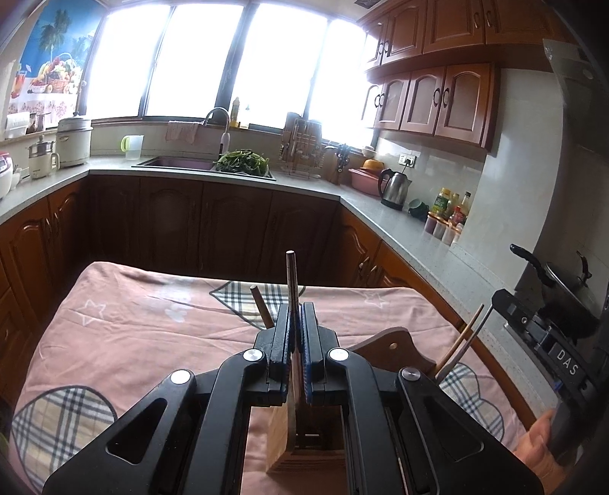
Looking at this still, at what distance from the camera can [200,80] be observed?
1.38m

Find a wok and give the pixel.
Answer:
(563, 282)

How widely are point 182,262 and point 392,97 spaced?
1.65 m

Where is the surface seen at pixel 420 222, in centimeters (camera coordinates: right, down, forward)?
(71.6, -15.1, 117.6)

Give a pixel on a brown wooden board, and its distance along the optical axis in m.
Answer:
[392, 352], 0.158 m

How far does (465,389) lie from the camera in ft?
0.92

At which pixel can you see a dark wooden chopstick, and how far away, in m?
(291, 278), 0.137 m

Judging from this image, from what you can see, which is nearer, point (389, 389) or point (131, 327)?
point (389, 389)

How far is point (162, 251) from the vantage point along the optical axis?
3.851 feet

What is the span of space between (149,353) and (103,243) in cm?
123.2

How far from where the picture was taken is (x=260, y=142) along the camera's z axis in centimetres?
151.6

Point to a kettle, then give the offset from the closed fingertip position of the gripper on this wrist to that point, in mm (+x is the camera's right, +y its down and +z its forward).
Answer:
(396, 187), offset (625, -414, 1161)

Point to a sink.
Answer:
(179, 164)

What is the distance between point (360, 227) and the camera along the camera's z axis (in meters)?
1.01

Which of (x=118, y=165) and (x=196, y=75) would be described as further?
(x=196, y=75)

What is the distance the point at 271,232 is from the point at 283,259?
0.18m

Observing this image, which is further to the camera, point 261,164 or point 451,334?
point 261,164

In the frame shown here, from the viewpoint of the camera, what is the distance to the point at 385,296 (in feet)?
1.73

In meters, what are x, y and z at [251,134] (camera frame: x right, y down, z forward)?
(-0.293, -0.799, 1.482)

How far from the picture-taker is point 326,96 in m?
1.63

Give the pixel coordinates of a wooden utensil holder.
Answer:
(301,442)

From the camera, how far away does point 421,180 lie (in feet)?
4.30

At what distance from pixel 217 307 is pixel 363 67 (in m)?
1.81
